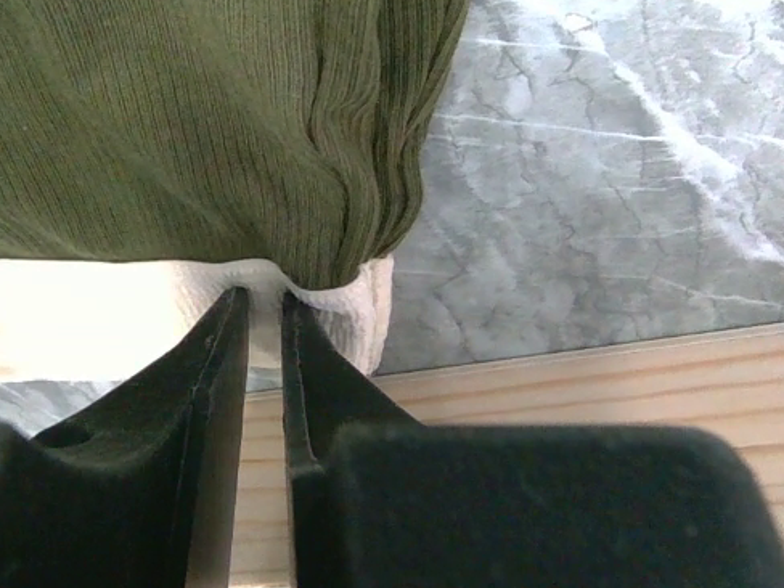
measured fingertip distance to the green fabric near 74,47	6cm
